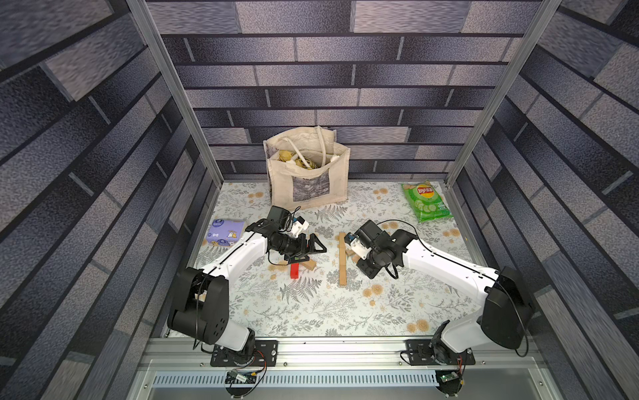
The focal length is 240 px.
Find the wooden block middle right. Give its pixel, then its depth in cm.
(343, 269), 93.6 cm
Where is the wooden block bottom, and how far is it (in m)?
(342, 256), 0.965 m
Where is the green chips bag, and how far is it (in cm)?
(423, 199), 107.8 cm
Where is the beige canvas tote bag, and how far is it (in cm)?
(306, 165), 95.8 cm
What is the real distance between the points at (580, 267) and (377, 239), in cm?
53.5
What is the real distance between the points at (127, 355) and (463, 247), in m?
1.21
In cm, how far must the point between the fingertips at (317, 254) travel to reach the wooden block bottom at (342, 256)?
16.7
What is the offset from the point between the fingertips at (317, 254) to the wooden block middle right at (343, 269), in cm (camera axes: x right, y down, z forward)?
9.8, 7.7, 10.3
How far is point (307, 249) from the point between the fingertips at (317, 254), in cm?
9.9
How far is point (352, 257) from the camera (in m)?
0.97
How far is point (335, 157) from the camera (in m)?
0.90
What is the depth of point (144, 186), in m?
0.75
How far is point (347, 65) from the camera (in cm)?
86.1
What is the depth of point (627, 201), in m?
0.53
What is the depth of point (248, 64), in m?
0.85
